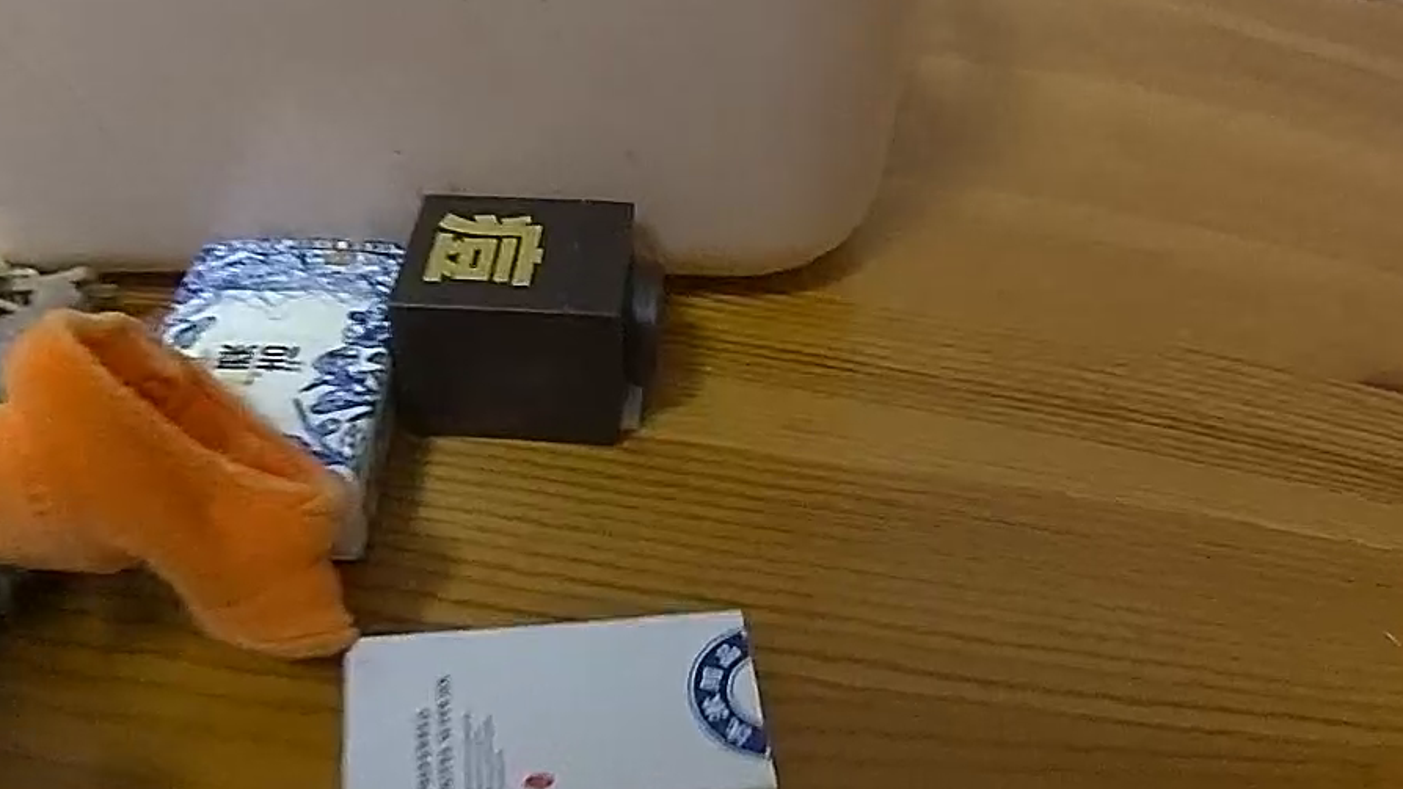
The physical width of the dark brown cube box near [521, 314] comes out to 4.5 centimetres.
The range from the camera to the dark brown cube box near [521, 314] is 18.9 centimetres.
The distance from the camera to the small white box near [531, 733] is 15.9 centimetres.
